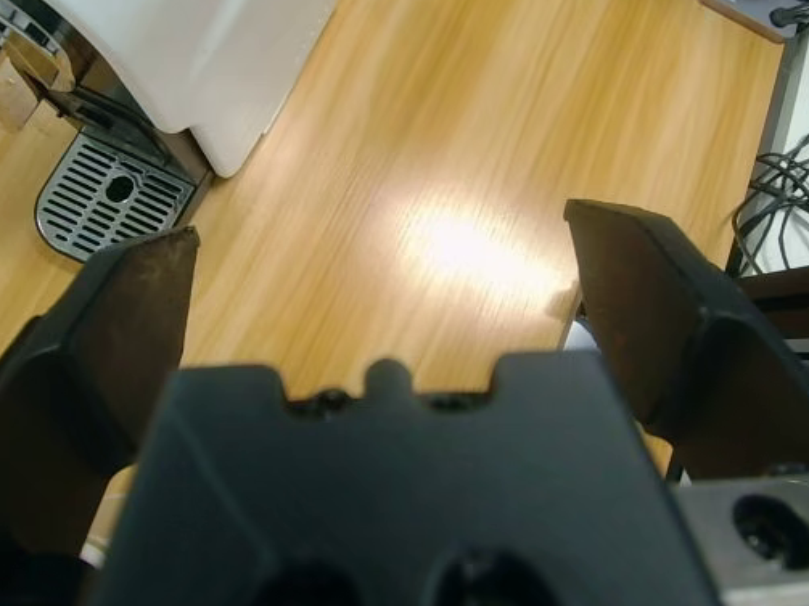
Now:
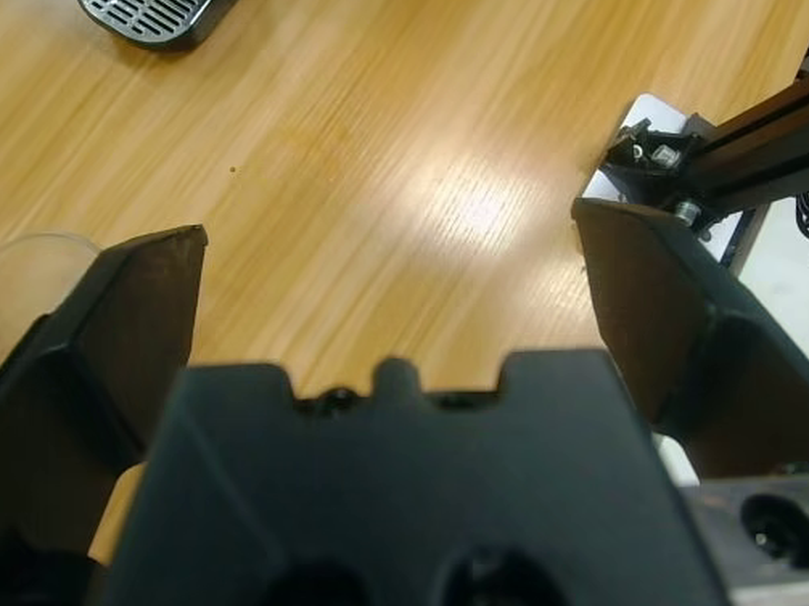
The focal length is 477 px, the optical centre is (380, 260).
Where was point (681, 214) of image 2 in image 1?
hidden
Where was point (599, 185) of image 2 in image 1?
[579, 335]
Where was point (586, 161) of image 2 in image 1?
[563, 309]
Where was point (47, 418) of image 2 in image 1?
on the gripper
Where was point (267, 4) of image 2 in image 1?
[234, 196]
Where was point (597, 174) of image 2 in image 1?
[576, 323]
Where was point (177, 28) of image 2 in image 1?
hidden
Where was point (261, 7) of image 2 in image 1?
[228, 200]
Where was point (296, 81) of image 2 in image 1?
[272, 272]
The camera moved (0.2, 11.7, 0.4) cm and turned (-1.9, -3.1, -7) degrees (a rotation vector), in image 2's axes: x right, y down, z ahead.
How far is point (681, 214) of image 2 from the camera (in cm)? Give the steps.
In image 1: hidden, so can't triangulate
Depth by eye ≈ 31.5 cm
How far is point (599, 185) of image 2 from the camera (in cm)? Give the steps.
In image 1: (579, 335)
Lens distortion: small
Without the rotation = (579, 335) rotated by (1.9, 3.1, 7) degrees = (599, 346)
Disparity in y = 346 - 185 = 161 px
Pixels from centre = 346 - 260 = 86 px
Depth = (focal length × move down - pixels from centre × move ahead) / disparity = (477 × 11.7 - 86 × 0.4) / 161 = (5580.9 - 34.4) / 161 = 5546.5 / 161 = 34.5 cm
